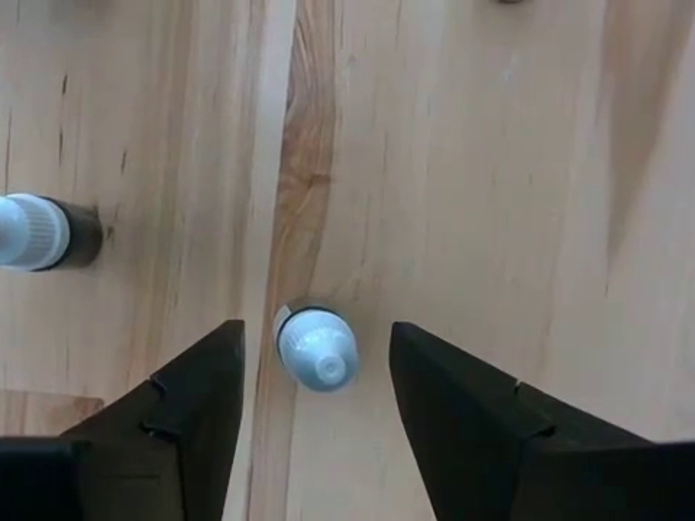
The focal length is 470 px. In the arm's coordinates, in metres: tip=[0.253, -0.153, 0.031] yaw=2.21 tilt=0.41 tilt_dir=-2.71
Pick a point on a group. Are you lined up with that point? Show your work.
Group: pixel (314, 348)
Where the gripper would land: (326, 346)
Offset right in the picture ≈ -0.004 m
Offset up in the picture ≈ 0.001 m
Picture right, in the arm's axes = (cos(yaw), sin(yaw)) = (cos(2.21), sin(2.21)) = (-0.597, 0.803)
Picture up, in the arm's axes = (-sin(yaw), cos(yaw)) = (-0.803, -0.597)
Move = offset right · picture right + offset up · picture up = -0.004 · (-0.597, 0.803) + 0.001 · (-0.803, -0.597) = (0.002, -0.004) m
New position = tip + move = (0.253, -0.153) + (0.002, -0.004) = (0.255, -0.157) m
Distance to move = √(0.002² + (-0.004)²) = 0.004 m
Lined up (within 0.02 m)? 0.004 < 0.02, so yes
